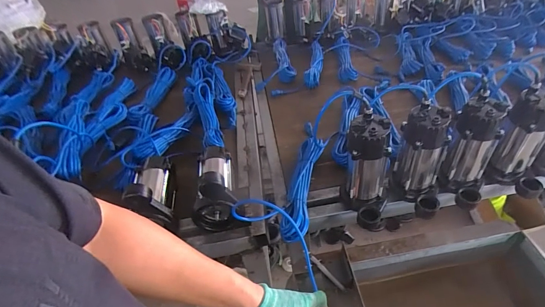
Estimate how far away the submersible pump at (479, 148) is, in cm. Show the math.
Endpoints: (492, 97), (454, 203)
Physical span ≈ 26.5 cm
Span in the image = sqrt((492 - 454)^2 + (203 - 97)^2) = 113 px
Focal length ≈ 320 px
Distance from the camera = focal length * physical span / span in the image = 320 * 26.5 / 113 = 75.0 cm
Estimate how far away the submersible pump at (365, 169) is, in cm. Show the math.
Endpoints: (371, 109), (357, 223)
Physical span ≈ 26.4 cm
Span in the image = sqrt((371 - 357)^2 + (223 - 109)^2) = 115 px
Distance from the camera = focal length * physical span / span in the image = 320 * 26.4 / 115 = 73.5 cm
